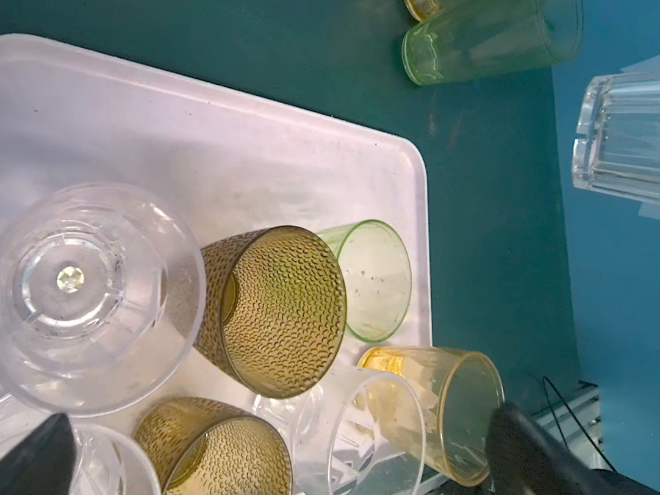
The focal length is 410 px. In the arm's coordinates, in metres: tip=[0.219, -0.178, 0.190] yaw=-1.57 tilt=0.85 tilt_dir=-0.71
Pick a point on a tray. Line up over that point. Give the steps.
Tray: pixel (61, 115)
Going straight down, the gripper lands at: (95, 330)
Offset right in the picture ≈ -0.023 m
Offset up in the picture ≈ 0.110 m
Picture right, in the arm's axes = (cos(yaw), sin(yaw)) = (cos(-1.57), sin(-1.57)) = (0.001, -1.000)
Picture up, in the arm's axes = (-sin(yaw), cos(yaw)) = (1.000, 0.001)
Move = offset right · picture right + offset up · picture up = -0.023 · (0.001, -1.000) + 0.110 · (1.000, 0.001) = (0.110, 0.023) m
Goal = tip + move = (0.219, -0.178) + (0.110, 0.023) = (0.329, -0.155) m
Length of the move = √(0.110² + 0.023²) = 0.112 m
Lined up before moving (within 0.02 m)? 0.112 ≥ 0.02, so no
